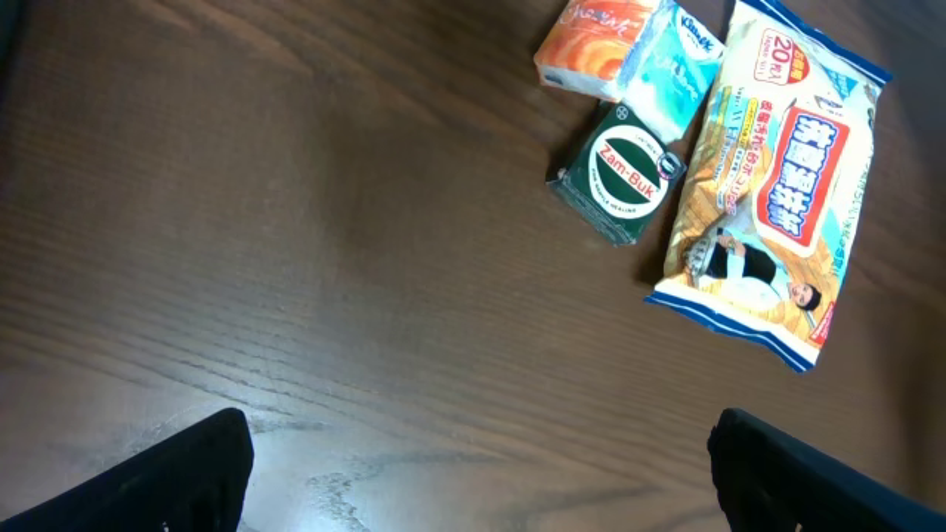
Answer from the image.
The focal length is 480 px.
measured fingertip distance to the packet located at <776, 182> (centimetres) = 29
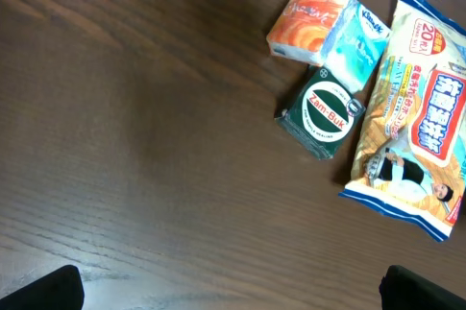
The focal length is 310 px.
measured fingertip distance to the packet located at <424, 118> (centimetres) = 29
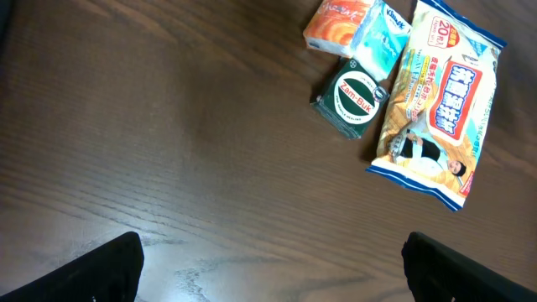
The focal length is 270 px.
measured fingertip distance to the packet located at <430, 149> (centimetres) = 26
